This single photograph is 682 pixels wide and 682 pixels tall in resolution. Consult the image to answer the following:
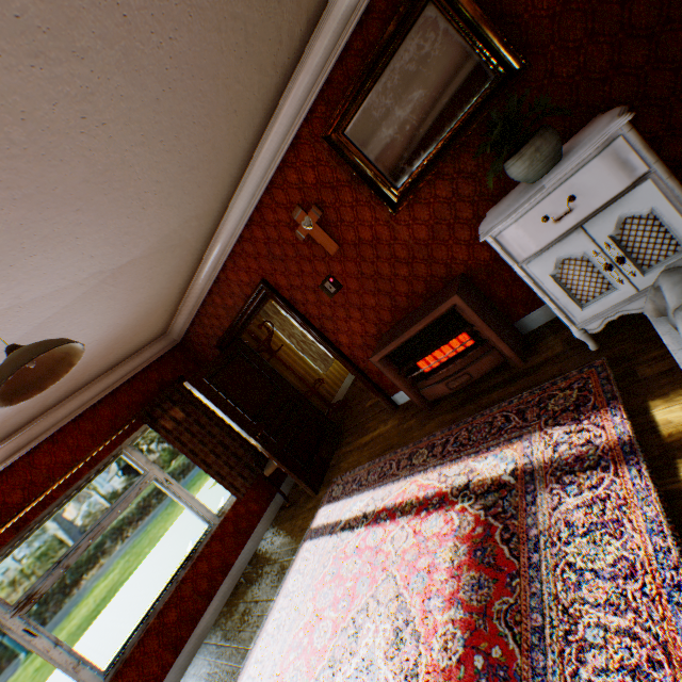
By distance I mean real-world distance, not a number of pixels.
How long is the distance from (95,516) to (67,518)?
12.3 ft

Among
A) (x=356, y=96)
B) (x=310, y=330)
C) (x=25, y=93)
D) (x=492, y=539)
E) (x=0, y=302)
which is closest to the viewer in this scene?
(x=25, y=93)

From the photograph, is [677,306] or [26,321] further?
[26,321]

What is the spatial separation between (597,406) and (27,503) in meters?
5.41

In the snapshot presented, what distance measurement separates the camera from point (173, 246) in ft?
11.6

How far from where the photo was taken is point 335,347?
4445 millimetres

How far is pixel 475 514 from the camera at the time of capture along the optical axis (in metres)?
2.21

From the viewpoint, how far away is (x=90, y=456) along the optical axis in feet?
13.6

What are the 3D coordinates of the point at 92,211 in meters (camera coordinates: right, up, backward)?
(-1.66, 0.86, -2.27)

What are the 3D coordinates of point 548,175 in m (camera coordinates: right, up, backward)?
(1.32, 1.05, -2.16)

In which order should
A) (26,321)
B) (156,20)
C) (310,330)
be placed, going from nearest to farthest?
(156,20) → (26,321) → (310,330)

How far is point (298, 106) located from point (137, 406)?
14.2ft

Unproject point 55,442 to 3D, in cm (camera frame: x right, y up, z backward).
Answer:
(-344, -123, -411)

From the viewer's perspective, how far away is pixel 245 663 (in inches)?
117

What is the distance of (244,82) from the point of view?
2.51 meters

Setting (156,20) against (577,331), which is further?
(577,331)

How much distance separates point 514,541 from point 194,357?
5241 millimetres

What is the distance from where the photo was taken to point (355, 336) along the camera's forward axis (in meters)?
4.27

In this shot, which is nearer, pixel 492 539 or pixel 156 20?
pixel 156 20

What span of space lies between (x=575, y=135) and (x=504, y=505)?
8.36ft

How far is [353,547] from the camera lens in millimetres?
2975

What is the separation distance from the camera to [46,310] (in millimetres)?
2672

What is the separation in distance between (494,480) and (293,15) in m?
3.49
